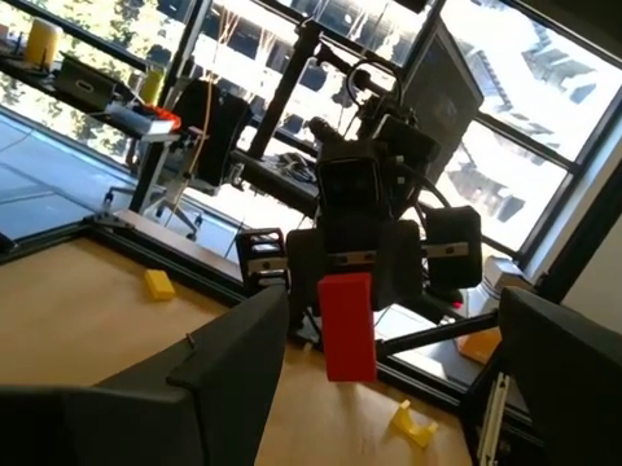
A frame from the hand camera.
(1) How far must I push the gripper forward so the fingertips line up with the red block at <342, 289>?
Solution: Around 0.162 meters forward.
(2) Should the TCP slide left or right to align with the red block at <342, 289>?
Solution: I'm going with left.
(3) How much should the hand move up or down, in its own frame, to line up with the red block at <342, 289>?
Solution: It's 0.077 meters down.
